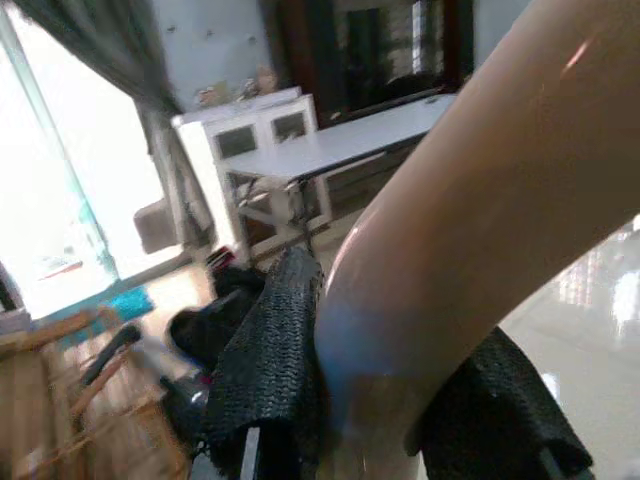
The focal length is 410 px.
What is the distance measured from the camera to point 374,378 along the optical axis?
0.200ft

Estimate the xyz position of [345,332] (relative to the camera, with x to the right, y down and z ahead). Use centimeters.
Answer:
(0.4, 1.5, 6.1)

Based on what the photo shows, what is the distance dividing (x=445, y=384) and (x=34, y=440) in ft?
3.349

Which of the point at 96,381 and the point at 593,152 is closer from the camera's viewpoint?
the point at 593,152

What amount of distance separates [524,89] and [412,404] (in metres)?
0.052

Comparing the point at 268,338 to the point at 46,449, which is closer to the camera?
the point at 268,338

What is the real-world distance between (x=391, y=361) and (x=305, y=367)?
0.014 m

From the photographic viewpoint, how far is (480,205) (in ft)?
0.229

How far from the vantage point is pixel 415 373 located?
6.2cm

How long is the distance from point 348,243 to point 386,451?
3.5 cm

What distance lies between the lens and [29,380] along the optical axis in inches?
38.18

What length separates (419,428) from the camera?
0.063 meters

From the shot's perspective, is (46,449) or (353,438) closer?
(353,438)

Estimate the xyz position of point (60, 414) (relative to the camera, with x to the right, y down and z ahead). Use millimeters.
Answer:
(-540, 372, 838)

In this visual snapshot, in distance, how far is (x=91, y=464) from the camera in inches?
35.05

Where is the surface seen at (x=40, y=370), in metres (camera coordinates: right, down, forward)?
(-0.693, 0.335, 0.999)

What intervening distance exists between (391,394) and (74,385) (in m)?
1.064

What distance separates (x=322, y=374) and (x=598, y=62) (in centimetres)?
6.0

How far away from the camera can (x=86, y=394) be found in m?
0.866

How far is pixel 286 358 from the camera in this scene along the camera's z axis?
55 mm

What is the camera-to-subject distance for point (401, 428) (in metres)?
0.064
